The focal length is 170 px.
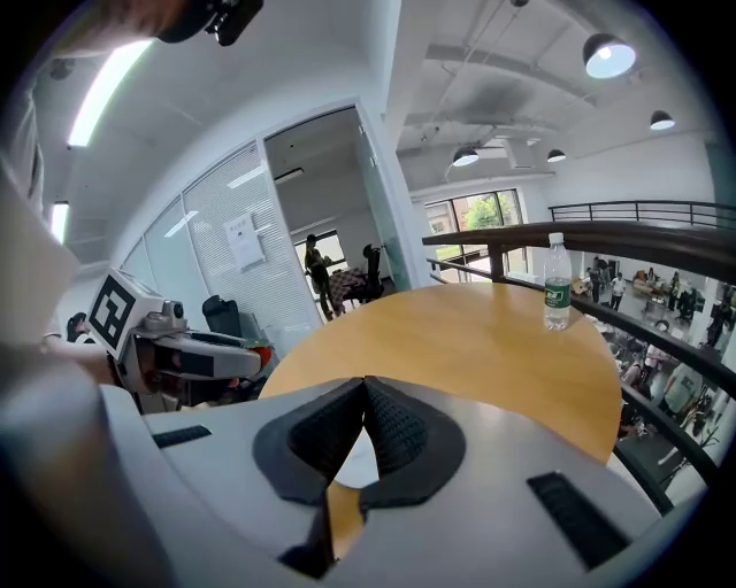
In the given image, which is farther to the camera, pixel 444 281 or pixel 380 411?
pixel 444 281

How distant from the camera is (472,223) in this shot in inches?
181.31

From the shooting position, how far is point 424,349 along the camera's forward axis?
0.44 metres

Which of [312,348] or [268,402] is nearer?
[268,402]

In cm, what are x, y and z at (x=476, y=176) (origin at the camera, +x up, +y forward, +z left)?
(305.7, 365.7, -290.9)

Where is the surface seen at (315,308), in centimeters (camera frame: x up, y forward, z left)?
(-15.8, 155.2, 47.1)

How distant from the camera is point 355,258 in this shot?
14.340ft

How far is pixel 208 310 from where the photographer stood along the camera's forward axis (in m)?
1.34

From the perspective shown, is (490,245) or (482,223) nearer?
(490,245)

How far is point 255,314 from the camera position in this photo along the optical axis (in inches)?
60.33

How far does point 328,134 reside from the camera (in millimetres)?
2597

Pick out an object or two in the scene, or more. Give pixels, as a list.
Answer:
- plate (359,461)

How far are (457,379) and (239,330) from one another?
5.770ft

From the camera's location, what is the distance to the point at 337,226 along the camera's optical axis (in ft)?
13.61

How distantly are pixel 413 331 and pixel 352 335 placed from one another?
0.24m

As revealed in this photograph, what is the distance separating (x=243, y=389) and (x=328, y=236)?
3.83 meters

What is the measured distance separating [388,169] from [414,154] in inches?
137.01

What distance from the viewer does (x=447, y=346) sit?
42.0cm
